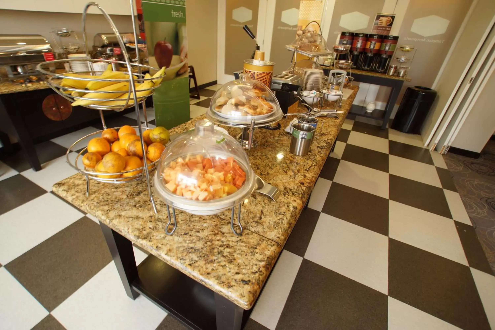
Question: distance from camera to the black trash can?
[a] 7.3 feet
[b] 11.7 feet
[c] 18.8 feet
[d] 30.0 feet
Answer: b

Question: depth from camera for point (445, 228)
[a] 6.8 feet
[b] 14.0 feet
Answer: a

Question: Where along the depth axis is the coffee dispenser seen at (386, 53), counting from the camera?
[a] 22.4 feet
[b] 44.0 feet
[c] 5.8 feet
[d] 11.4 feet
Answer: d

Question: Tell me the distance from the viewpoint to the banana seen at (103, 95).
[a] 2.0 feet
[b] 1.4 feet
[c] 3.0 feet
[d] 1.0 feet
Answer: c

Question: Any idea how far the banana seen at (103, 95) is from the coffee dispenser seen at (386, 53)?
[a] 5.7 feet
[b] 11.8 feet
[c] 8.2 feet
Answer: b

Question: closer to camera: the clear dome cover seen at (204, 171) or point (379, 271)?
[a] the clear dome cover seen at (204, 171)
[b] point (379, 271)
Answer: a

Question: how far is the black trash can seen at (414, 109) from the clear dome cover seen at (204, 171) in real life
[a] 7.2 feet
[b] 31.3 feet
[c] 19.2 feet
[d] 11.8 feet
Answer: d

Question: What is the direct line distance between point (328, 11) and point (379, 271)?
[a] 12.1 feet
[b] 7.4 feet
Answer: a

